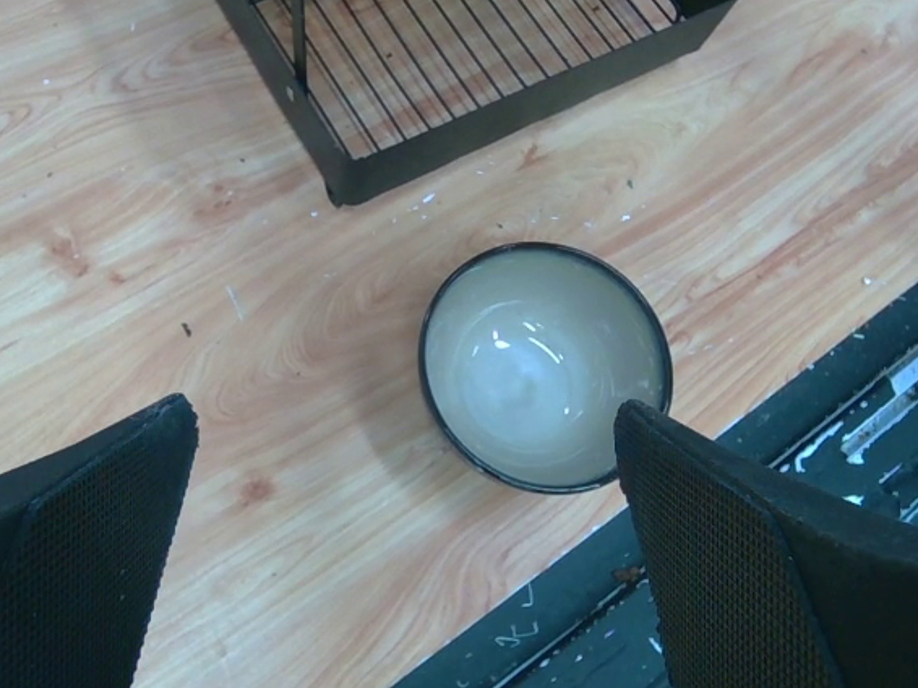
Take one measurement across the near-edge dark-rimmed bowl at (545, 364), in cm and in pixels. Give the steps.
True span: about 12.0 cm
Edge pixels: (467, 458), (616, 270)
Span in the image = sqrt((616 - 467)^2 + (458 - 270)^2) = 240 px
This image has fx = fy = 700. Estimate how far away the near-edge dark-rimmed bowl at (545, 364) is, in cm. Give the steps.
Distance = focal length * true span / span in the image = 700 * 12.0 / 240 = 35.0 cm
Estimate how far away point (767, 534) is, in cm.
8.6
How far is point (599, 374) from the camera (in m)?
0.37
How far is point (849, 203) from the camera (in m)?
0.47
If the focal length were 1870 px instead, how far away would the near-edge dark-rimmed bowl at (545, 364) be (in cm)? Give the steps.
Distance = focal length * true span / span in the image = 1870 * 12.0 / 240 = 93.5 cm
